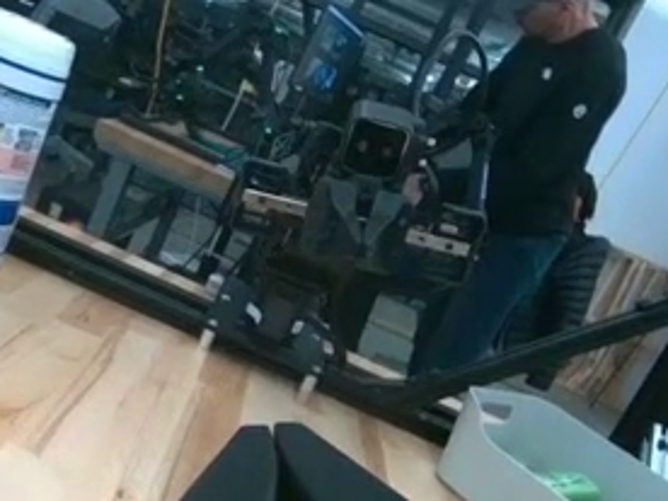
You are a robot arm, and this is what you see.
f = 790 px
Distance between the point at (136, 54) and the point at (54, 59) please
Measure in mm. 4096 millimetres
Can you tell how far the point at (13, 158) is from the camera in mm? 635 millimetres
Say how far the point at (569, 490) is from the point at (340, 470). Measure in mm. 689 millimetres
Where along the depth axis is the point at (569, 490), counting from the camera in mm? 718 millimetres
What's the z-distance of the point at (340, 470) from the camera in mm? 88 millimetres
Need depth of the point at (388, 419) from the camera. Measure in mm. 782 millimetres
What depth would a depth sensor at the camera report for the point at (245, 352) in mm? 761 millimetres
